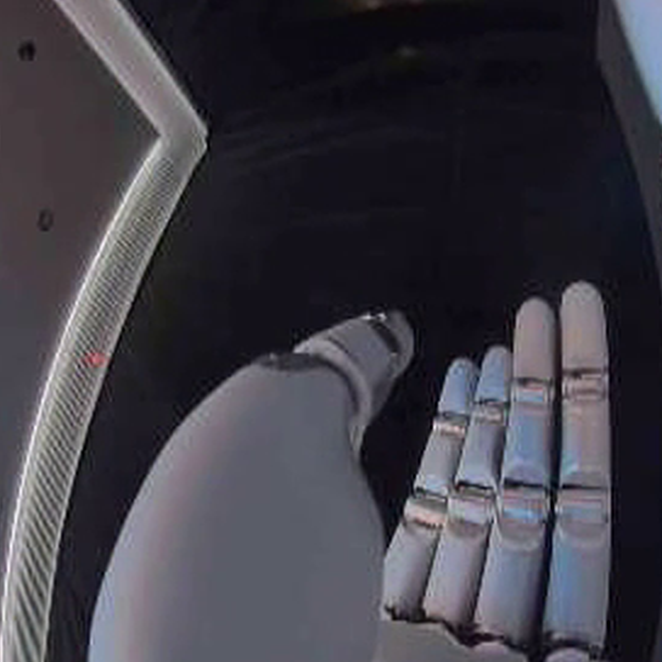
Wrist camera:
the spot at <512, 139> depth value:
78.5 centimeters
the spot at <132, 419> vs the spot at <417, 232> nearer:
The spot at <417, 232>
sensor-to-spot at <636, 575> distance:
29.9 centimeters
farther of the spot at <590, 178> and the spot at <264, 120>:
The spot at <264, 120>
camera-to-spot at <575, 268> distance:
57.0 centimeters
